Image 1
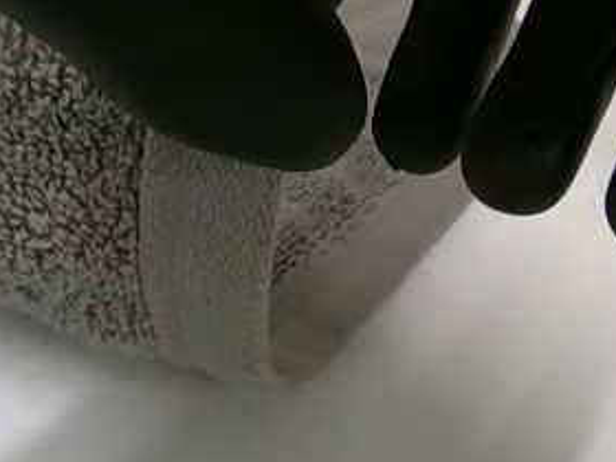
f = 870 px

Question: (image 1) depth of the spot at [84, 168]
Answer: Around 14.1 cm

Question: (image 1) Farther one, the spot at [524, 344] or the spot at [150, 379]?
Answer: The spot at [524, 344]

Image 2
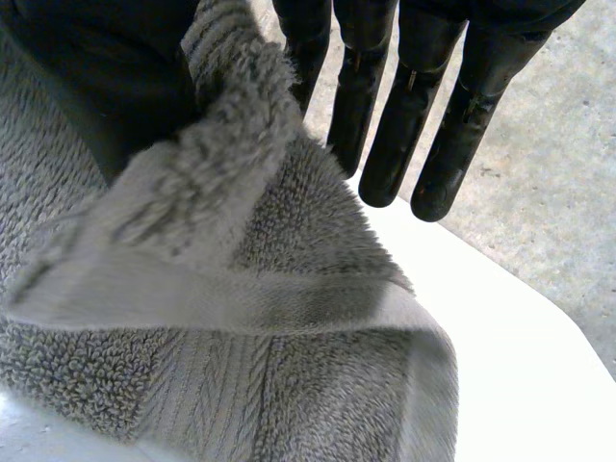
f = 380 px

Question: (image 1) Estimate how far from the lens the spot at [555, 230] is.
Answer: Around 28.6 cm

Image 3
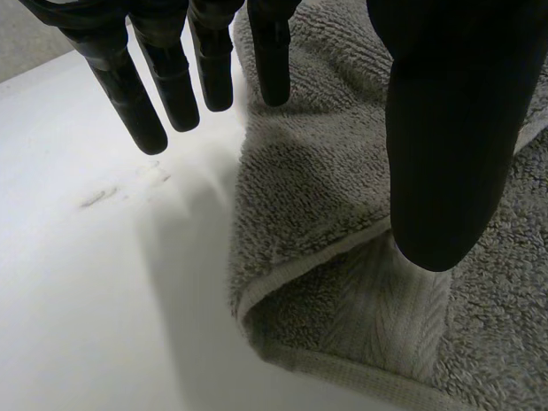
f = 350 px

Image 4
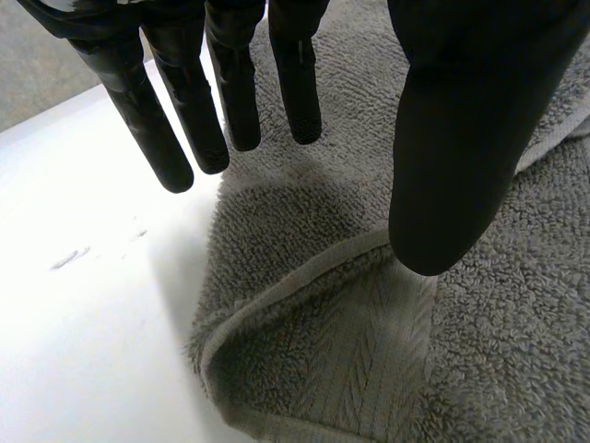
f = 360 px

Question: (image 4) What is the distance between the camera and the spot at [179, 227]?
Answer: Around 21.4 cm

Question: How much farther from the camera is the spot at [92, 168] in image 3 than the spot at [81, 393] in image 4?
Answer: 11.4 cm

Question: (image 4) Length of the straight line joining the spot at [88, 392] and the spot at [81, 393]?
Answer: Around 0.3 cm

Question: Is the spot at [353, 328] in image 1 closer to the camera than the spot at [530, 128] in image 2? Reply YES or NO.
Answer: YES

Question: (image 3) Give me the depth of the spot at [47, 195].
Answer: Around 26.0 cm

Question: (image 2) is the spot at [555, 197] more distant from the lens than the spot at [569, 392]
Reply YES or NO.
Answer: YES

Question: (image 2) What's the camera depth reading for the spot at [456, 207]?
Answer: Around 59.5 cm

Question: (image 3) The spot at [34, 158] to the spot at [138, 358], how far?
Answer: Around 25.8 cm

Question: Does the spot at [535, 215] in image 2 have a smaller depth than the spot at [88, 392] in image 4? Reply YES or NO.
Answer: NO

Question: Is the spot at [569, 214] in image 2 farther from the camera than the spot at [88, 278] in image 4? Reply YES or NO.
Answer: YES

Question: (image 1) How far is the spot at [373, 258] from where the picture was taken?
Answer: Around 22.9 cm

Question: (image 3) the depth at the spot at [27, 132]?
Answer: Around 38.2 cm

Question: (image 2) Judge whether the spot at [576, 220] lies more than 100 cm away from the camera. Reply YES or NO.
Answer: NO

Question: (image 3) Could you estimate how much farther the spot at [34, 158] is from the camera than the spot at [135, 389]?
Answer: Around 17.9 cm

